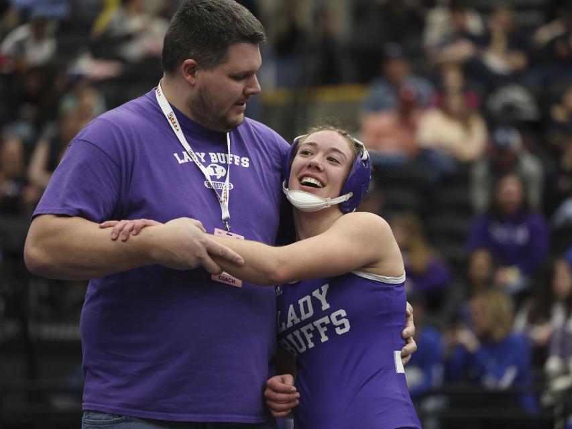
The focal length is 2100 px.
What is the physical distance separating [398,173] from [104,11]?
666cm

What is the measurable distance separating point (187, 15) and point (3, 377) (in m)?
9.01

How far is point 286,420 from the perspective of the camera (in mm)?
14578

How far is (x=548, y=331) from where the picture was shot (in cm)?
1626

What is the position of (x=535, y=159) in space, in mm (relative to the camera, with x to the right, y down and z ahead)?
(2477, -549, 20802)

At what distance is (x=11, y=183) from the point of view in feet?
62.5

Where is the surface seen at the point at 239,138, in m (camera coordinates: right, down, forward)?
(-0.17, -0.27, 7.50)

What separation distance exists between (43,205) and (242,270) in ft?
2.13

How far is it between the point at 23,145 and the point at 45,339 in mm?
5424

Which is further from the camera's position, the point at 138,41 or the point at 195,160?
the point at 138,41

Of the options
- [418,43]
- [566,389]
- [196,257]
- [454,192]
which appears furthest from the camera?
[418,43]

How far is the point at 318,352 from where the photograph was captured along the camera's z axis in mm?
7226

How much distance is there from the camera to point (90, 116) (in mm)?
20102

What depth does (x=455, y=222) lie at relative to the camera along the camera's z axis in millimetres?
20227

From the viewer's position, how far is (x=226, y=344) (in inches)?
265

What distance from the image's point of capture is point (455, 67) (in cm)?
2223

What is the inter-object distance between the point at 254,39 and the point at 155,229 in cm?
106

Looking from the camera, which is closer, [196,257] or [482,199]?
[196,257]

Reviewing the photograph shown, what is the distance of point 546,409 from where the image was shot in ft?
46.7

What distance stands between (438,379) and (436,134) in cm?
599

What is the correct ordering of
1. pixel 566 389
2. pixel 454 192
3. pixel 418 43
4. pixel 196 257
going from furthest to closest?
pixel 418 43 > pixel 454 192 > pixel 566 389 > pixel 196 257

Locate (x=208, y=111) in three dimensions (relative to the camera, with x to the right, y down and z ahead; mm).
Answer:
(-260, -347, 7060)

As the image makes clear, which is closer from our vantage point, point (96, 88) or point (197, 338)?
point (197, 338)
